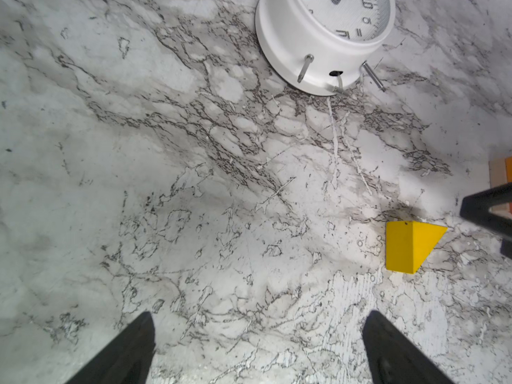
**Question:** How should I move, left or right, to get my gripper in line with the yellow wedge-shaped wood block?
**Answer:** right

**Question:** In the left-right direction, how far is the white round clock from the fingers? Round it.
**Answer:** right: 4 centimetres

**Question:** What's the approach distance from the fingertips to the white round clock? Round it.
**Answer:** 14 centimetres

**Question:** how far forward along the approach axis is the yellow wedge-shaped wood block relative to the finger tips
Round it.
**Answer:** 10 centimetres

